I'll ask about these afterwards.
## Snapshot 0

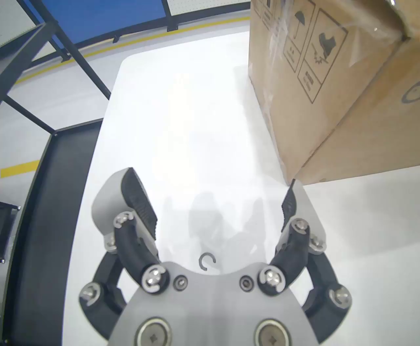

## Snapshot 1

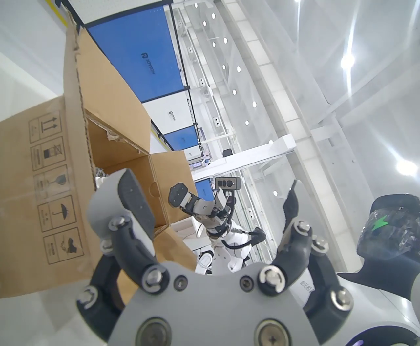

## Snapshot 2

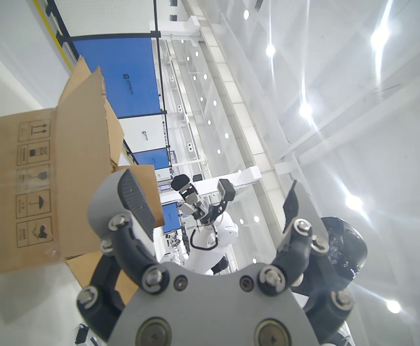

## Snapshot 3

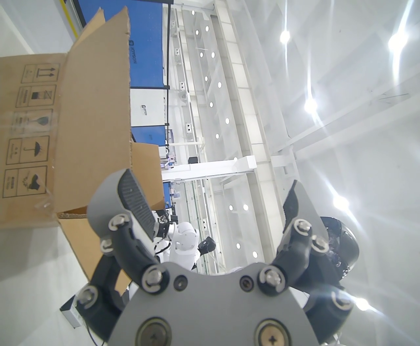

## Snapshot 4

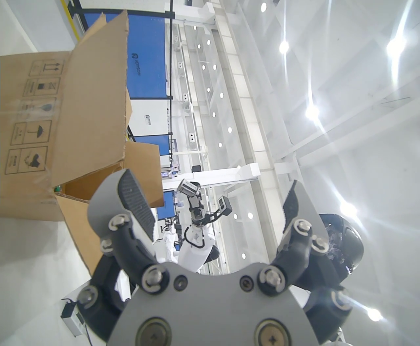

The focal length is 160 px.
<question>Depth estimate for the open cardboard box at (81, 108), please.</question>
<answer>18.4 centimeters</answer>
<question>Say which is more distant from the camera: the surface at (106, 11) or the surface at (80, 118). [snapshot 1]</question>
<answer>the surface at (106, 11)</answer>
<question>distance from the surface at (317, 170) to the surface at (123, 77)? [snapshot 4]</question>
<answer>484.1 centimeters</answer>
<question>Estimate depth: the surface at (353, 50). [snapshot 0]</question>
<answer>6.7 centimeters</answer>
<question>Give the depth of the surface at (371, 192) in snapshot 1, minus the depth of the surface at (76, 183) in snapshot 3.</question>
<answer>340.0 centimeters</answer>
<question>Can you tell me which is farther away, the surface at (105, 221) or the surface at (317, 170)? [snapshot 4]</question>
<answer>the surface at (317, 170)</answer>
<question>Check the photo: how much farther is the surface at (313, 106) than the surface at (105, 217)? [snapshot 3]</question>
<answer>378.3 centimeters</answer>
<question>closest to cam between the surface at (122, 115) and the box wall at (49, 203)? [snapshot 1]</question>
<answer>the box wall at (49, 203)</answer>
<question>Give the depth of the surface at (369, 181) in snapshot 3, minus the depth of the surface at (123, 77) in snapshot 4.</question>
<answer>291.3 centimeters</answer>
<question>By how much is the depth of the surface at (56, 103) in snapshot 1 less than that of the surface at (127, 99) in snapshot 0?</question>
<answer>11.4 centimeters</answer>
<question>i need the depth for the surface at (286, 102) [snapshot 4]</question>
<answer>447.7 centimeters</answer>
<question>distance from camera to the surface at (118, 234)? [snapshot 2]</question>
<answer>7.3 centimeters</answer>
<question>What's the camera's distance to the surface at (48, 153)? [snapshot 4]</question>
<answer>18.6 centimeters</answer>
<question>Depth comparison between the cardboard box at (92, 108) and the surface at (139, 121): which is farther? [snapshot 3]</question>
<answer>the surface at (139, 121)</answer>
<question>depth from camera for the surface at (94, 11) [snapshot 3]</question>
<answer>160.9 centimeters</answer>
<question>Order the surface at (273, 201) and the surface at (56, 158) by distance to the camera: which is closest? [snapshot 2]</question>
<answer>the surface at (56, 158)</answer>
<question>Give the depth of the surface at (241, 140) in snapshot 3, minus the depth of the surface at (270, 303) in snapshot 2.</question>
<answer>552.0 centimeters</answer>
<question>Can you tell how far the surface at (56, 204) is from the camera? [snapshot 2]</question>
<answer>20.3 centimeters</answer>
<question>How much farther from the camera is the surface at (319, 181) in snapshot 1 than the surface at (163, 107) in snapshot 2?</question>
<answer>141.7 centimeters</answer>
